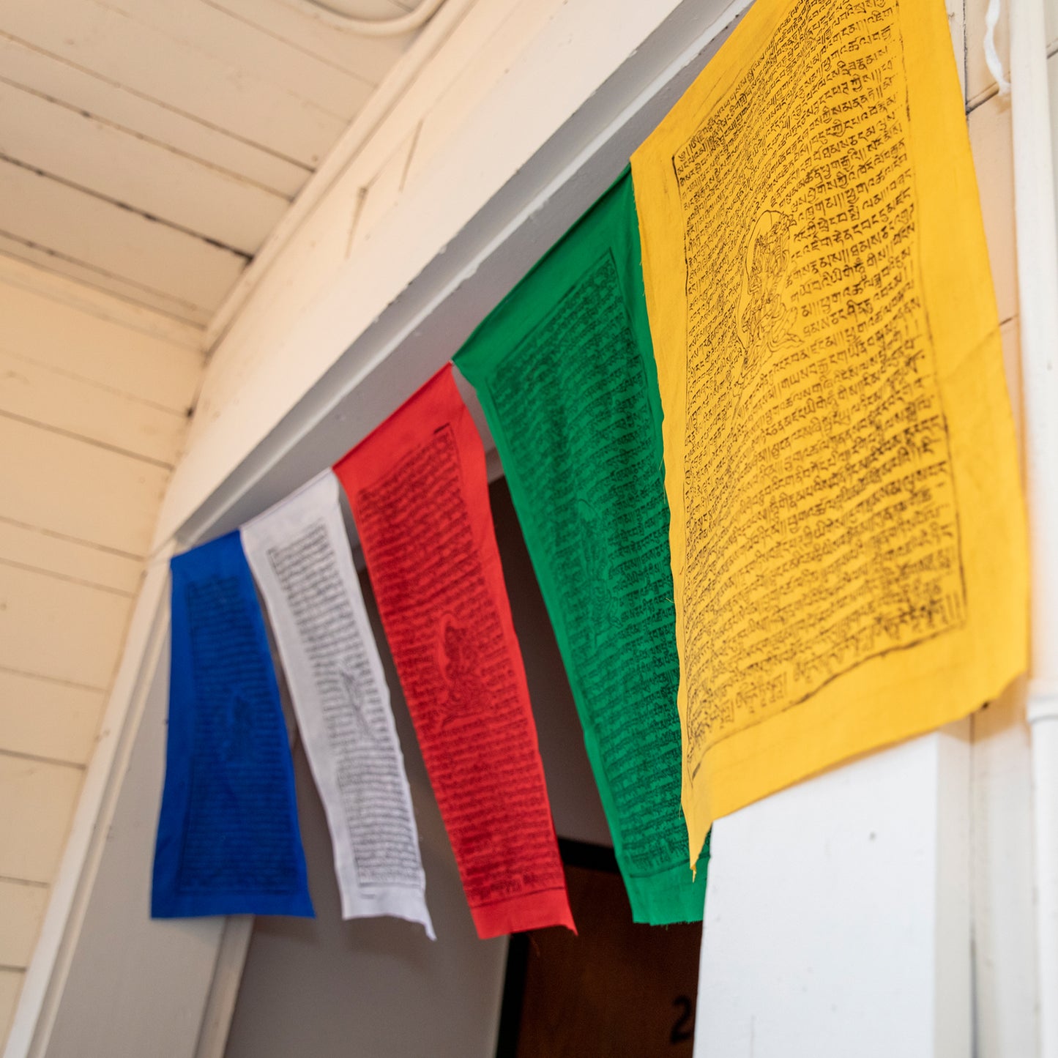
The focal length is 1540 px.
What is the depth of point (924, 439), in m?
0.578
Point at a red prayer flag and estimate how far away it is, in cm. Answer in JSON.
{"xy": [457, 653], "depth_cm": 93.8}
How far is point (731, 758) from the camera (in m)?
0.625
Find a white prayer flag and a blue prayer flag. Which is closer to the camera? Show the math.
White prayer flag: at (340, 698), depth ≈ 111.7 cm
Blue prayer flag: at (225, 753), depth ≈ 123.3 cm
Comparison: 111.7 < 123.3
Answer: white prayer flag
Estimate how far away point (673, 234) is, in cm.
75.7
